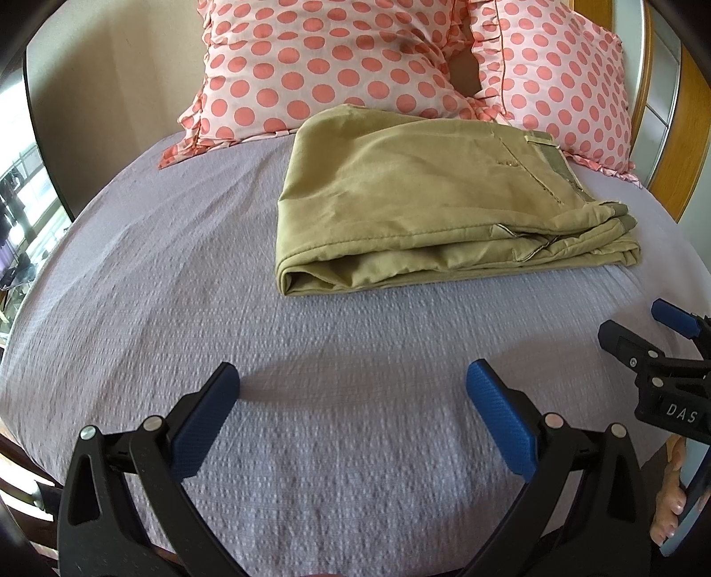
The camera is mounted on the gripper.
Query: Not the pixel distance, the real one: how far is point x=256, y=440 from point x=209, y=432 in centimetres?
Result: 2.5 centimetres
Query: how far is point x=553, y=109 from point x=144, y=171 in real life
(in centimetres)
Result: 62.7 centimetres
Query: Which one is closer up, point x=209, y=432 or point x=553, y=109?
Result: point x=209, y=432
